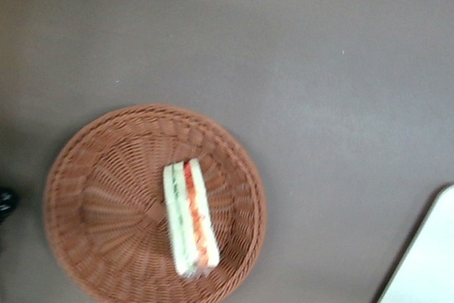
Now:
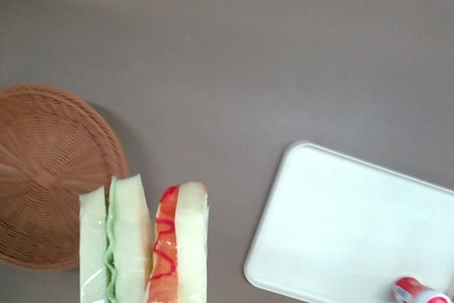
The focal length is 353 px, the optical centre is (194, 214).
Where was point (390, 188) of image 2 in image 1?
out of view
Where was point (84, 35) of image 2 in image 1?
[217, 41]
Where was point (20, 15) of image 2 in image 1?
[140, 12]
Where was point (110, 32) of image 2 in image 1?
[249, 38]
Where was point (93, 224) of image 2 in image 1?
moved
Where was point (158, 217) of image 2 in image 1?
moved
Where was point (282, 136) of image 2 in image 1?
[437, 174]
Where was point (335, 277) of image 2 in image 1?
out of view
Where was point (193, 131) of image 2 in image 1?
[334, 163]
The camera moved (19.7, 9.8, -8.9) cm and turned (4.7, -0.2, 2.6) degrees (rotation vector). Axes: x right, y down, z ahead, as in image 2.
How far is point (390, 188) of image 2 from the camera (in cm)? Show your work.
Match in image 1: out of view, so can't triangulate
Estimated depth ≈ 60.4 cm
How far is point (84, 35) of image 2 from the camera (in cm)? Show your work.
Match in image 1: (217, 41)
Lens distortion: small
Corrected for the turn = (217, 41) rotated by (-4.7, 0.2, -2.6) degrees = (210, 75)
Disparity in x = 210 - 84 = 126 px
Pixels from centre = 210 - 194 = 16 px
Depth = (focal length * move right - pixels from centre * move ahead) / disparity = (353 * 19.7 - 16 * (-8.9)) / 126 = (6954.1 - (-142.4)) / 126 = 7096.5 / 126 = 56.3 cm
